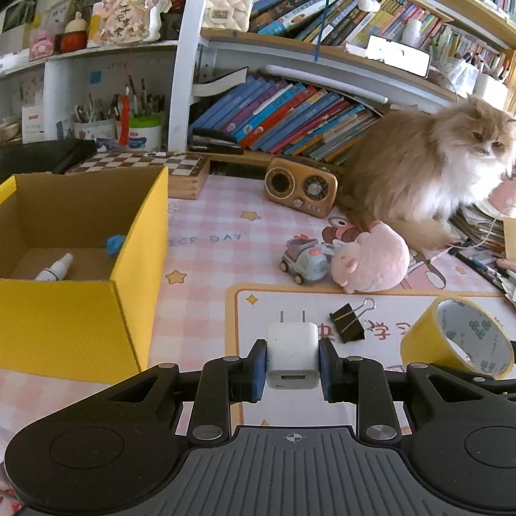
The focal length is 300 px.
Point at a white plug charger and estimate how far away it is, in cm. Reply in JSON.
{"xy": [293, 353], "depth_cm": 12.5}
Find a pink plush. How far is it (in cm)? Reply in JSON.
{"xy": [370, 262], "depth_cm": 35.0}
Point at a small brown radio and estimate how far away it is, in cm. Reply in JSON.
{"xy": [301, 186], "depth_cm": 51.0}
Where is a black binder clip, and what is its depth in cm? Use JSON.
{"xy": [348, 324], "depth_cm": 31.3}
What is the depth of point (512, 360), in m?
0.170
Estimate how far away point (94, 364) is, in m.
0.187
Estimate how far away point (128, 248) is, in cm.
17.9
